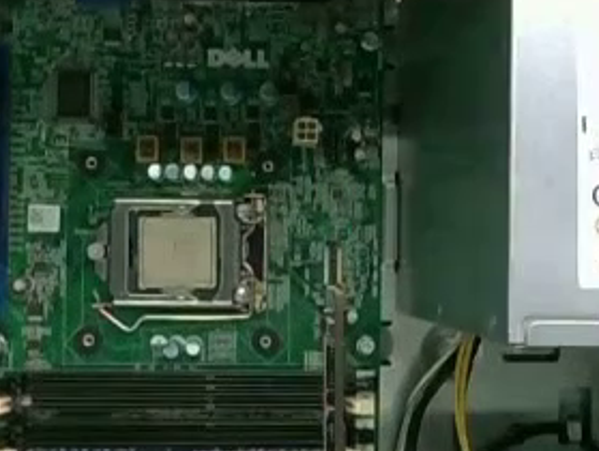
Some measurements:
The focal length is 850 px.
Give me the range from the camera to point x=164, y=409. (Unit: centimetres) Approximately 35.4 centimetres.
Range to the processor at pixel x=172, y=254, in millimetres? About 356 millimetres from the camera.
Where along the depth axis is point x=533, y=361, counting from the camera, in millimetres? Roughly 385 millimetres from the viewpoint.
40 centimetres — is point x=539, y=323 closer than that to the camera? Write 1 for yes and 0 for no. 1
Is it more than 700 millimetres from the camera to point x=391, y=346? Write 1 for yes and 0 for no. 0
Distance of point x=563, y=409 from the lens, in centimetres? Point x=563, y=409 sits about 38.5 centimetres away.
